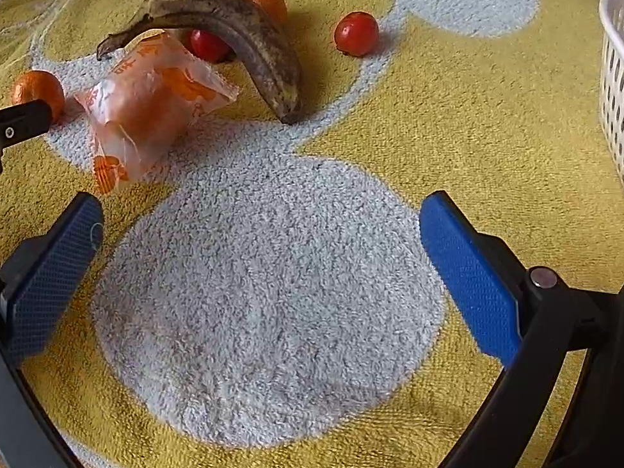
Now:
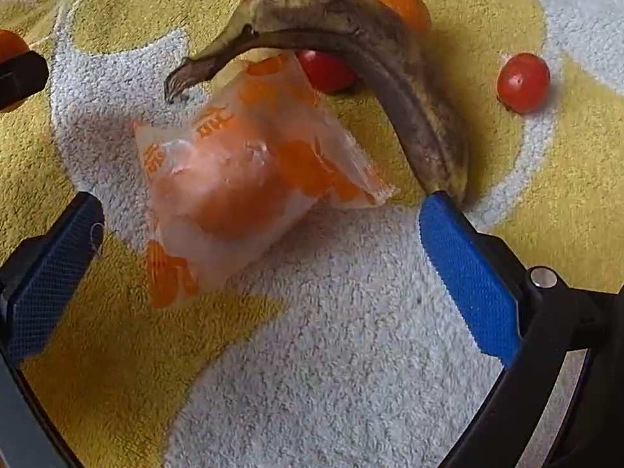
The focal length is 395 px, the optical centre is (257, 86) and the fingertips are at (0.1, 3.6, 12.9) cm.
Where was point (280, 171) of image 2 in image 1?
[164, 83]
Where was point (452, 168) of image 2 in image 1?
[283, 86]
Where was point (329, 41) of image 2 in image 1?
[198, 19]
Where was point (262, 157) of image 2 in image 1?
[152, 76]
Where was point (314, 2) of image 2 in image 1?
out of view
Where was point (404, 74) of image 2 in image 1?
[247, 32]
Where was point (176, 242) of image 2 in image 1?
[110, 148]
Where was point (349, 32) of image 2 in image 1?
[209, 11]
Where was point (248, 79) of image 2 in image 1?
[144, 42]
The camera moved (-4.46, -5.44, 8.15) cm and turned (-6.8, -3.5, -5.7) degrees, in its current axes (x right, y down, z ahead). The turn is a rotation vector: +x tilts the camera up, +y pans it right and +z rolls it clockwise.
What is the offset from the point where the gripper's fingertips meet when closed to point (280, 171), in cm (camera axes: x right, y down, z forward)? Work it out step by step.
Match in image 1: (164, 83)
Lens distortion: small
Corrected for the turn = (164, 83) rotated by (6.8, 3.5, 5.7) degrees = (191, 28)
Disparity in y = 28 - 171 = -143 px
Pixels from centre = 28 - 86 = -58 px
Depth = (focal length × move down - pixels from centre × move ahead) / disparity = (395 × (-5.44) - (-58) × 8.15) / (-143) = (-2148.8 - (-472.7)) / (-143) = -1676.1 / (-143) = 11.7 cm
Right of the camera = (x - centre x) × depth / focal length = (280 - 257) × 11.7 / 395 = 0.7 cm
Down from the camera = (y - centre y) × depth / focal length = (171 - 86) × 11.7 / 395 = 2.5 cm
From the fingertips = (right, down, depth) - fingertips = (0.7, 2.5, 11.7) - (0.1, 3.6, 12.9) = (0.6, -1.1, -1.2) cm
Between the fingers? maybe
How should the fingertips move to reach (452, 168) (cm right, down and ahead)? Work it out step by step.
Match in image 1: (283, 86)
Lens distortion: too large to triangulate
Depth ≈ 13.3 cm
Right of the camera ≈ 7.3 cm
Down from the camera ≈ 3.1 cm
From the fingertips = (right, down, depth) - fingertips = (7.3, 3.1, 13.3) - (0.1, 3.6, 12.9) = (7.2, -0.5, 0.4) cm
Between the fingers? no
